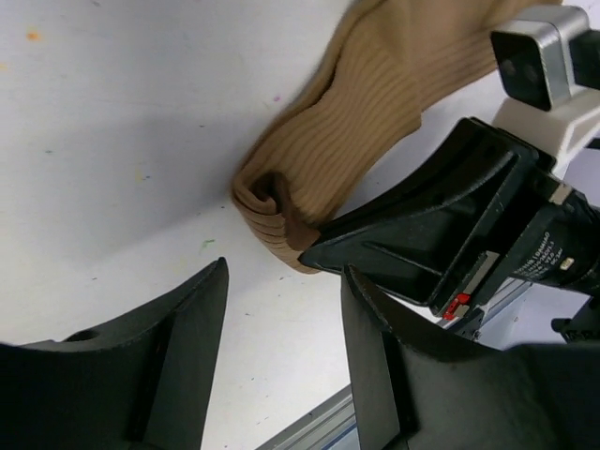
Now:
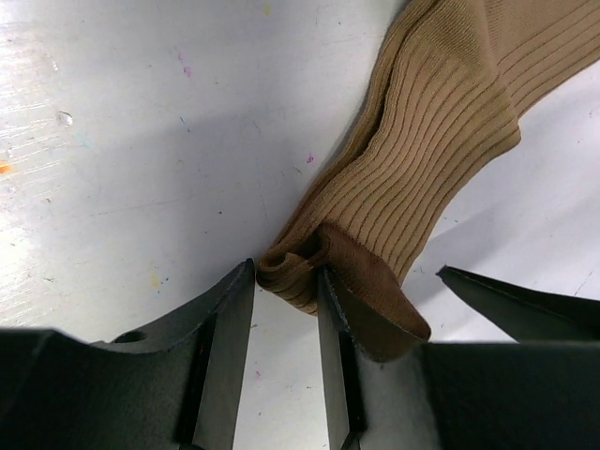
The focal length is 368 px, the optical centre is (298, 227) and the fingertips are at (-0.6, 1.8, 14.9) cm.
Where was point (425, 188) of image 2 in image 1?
[354, 152]
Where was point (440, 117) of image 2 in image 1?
[370, 94]
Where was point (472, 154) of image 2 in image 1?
[389, 131]
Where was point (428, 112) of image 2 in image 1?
[364, 87]
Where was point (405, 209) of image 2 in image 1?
[339, 165]
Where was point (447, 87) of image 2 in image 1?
[378, 72]
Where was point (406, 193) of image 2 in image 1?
[341, 151]
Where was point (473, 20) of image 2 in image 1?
[402, 25]
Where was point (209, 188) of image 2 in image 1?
[196, 102]
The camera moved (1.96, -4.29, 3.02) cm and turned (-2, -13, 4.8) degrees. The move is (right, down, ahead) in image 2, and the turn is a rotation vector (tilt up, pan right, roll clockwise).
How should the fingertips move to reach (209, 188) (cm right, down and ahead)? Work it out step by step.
In image 1: (196, 102)
Lens distortion: small
With the camera's turn undone = (196, 102) rotated by (2, 13, -4.8) degrees = (271, 98)
Disparity in y = 98 - 188 = -90 px
Pixels from centre = 98 - 227 = -129 px
Depth = (focal length * move down - pixels from centre * move ahead) / disparity = (368 * (-4.29) - (-129) * 3.02) / (-90) = (-1578.72 - (-389.58)) / (-90) = -1189.14 / (-90) = 13.2 cm
Right of the camera = (x - centre x) * depth / focal length = (209 - 298) * 13.2 / 368 = -3.2 cm
Down from the camera = (y - centre y) * depth / focal length = (188 - 227) * 13.2 / 368 = -1.4 cm
From the fingertips = (right, down, depth) - fingertips = (-3.2, -1.4, 13.2) - (-0.6, 1.8, 14.9) = (-2.6, -3.2, -1.7) cm
Between the fingers? no
